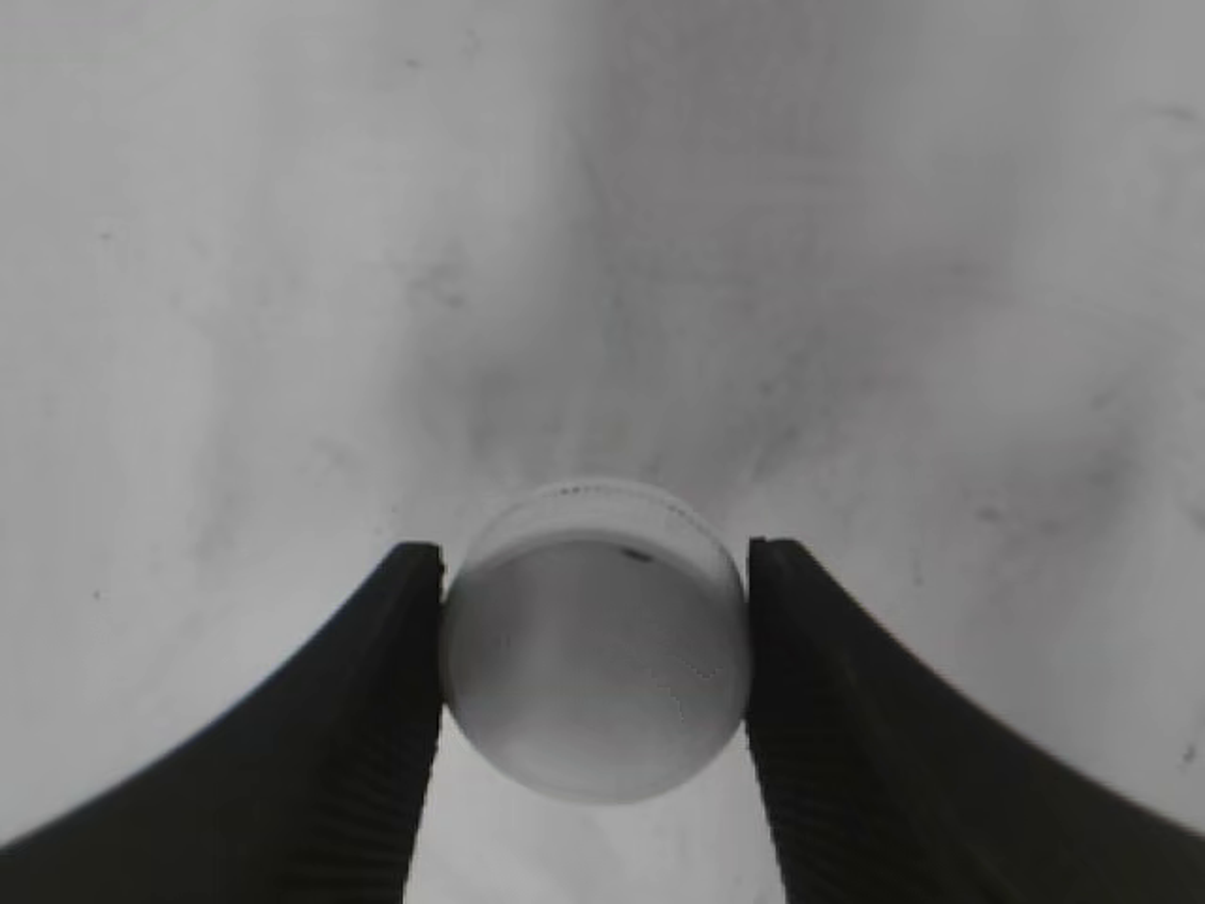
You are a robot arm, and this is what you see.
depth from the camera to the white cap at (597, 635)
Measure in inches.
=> 4.2 in
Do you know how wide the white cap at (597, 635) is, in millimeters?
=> 36 mm
